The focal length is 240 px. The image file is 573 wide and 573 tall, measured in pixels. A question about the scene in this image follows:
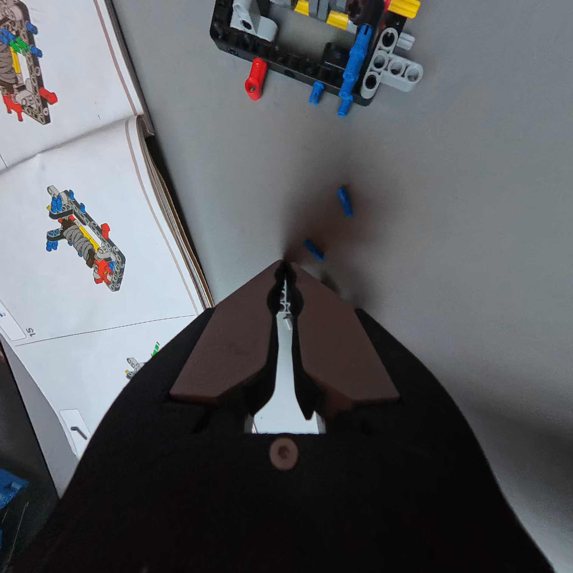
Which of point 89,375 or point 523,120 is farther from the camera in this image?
point 89,375

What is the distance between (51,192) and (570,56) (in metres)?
0.291

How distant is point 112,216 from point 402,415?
0.617ft

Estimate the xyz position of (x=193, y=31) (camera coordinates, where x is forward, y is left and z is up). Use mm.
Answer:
(130, 50, 138)

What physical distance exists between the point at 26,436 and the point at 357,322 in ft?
1.148

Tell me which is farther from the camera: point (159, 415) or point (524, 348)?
point (524, 348)

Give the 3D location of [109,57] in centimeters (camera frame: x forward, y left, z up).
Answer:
(13.6, 10.0, 13.0)

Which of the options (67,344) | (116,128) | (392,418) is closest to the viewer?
(392,418)

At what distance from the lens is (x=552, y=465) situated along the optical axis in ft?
0.516

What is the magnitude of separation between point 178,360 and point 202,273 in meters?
0.100

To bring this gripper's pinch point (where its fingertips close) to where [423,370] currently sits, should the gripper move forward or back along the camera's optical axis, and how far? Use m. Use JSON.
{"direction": "back", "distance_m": 0.081}

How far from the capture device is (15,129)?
158 mm

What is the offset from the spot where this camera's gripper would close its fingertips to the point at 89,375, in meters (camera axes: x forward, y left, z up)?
(0.055, 0.169, -0.092)

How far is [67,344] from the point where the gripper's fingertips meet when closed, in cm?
20.0

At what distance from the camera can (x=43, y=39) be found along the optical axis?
14.0 centimetres

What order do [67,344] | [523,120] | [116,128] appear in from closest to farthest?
1. [523,120]
2. [116,128]
3. [67,344]

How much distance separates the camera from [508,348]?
144 mm

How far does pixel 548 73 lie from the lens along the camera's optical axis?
0.359 feet

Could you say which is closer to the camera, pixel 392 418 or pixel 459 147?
pixel 392 418

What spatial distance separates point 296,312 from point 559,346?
156 millimetres

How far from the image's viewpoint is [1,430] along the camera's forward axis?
222 millimetres

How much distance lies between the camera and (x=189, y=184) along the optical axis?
0.500 feet

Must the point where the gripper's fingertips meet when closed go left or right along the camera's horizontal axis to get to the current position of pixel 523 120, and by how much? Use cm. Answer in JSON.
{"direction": "right", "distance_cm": 11.4}

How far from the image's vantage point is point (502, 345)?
144mm

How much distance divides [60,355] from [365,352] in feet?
0.846

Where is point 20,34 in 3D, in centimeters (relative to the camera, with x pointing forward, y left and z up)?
(14.2, 15.7, 14.8)

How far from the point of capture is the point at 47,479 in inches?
10.13
